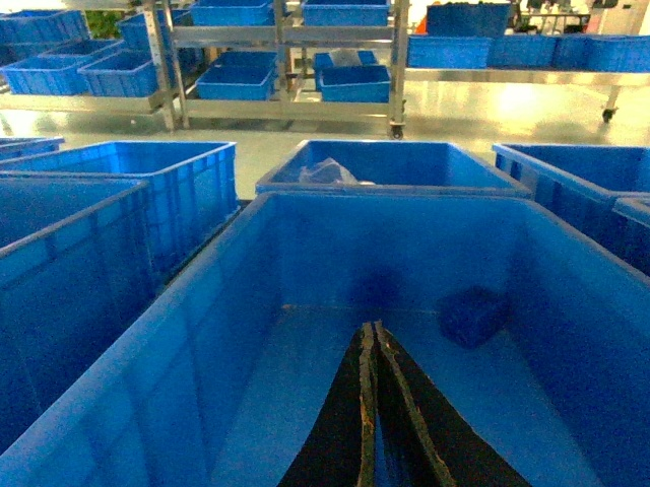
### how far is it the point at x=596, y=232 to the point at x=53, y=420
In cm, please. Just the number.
56.9

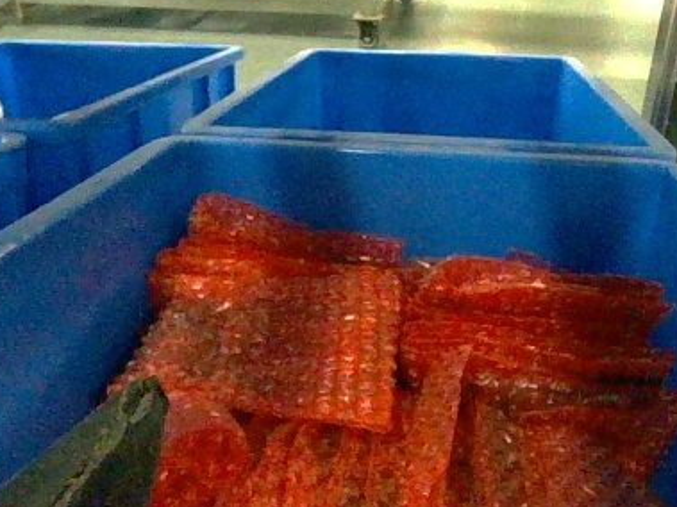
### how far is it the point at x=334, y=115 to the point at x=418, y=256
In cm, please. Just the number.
48.0

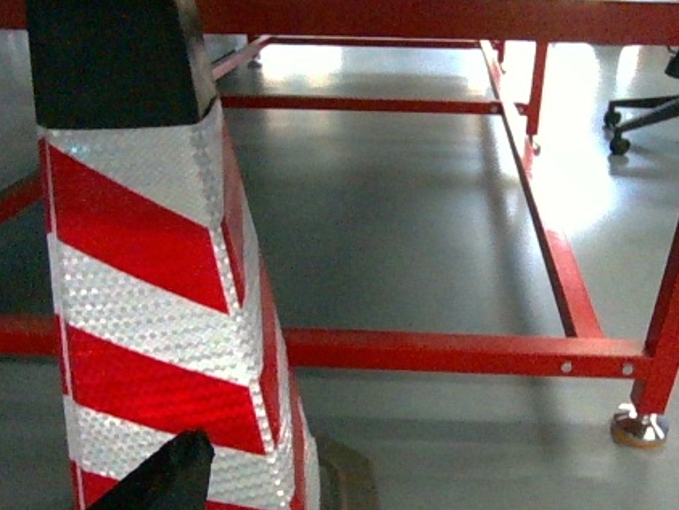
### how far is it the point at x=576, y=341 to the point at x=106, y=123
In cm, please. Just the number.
65.0

